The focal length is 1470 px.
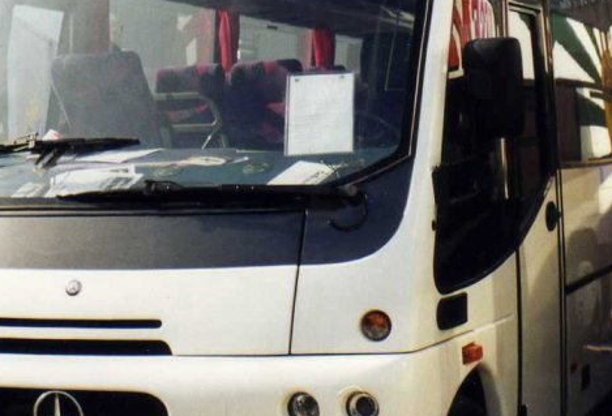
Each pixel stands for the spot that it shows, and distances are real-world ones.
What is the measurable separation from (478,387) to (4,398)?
1.79 meters

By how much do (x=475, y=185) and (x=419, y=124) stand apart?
0.48 metres

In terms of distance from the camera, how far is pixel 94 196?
194 inches

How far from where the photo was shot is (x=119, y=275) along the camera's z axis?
4.77 meters

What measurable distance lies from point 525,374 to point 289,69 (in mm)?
1672

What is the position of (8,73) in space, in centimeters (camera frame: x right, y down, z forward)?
(-114, -52, 559)

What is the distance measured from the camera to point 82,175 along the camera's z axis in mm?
5069

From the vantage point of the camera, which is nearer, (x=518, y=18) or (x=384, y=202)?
(x=384, y=202)

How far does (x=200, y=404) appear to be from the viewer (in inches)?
181

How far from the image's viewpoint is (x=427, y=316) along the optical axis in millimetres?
4775

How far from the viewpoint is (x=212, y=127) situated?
16.9 ft

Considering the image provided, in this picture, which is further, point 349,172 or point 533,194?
point 533,194

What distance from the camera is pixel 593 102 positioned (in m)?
7.72

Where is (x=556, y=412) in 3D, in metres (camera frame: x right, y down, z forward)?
(1.10, 0.90, 6.53)

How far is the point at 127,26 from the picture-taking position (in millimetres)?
5408

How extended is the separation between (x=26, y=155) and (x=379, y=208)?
1352 millimetres

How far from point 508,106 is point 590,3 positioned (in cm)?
306

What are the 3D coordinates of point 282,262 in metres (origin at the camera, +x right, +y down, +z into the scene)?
(-0.08, 0.17, 4.69)

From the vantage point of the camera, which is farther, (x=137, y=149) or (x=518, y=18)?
(x=518, y=18)

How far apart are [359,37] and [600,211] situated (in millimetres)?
2837

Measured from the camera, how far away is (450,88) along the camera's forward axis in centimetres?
517
